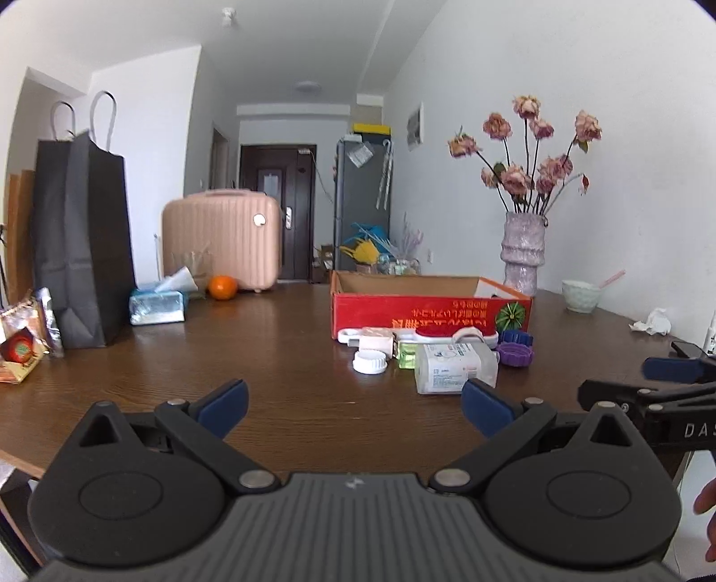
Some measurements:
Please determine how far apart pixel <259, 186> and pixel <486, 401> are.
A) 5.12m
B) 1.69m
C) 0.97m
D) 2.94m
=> A
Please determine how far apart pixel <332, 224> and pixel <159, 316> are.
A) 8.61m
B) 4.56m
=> B
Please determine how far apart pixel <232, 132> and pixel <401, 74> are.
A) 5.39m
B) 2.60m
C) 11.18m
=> B
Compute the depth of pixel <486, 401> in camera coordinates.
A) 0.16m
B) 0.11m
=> B
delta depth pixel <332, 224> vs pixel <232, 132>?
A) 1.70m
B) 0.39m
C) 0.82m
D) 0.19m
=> C
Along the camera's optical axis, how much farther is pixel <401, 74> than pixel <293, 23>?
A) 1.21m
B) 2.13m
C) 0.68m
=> C
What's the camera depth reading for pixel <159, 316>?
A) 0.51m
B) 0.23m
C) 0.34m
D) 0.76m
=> A
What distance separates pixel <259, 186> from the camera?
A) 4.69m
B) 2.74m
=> A
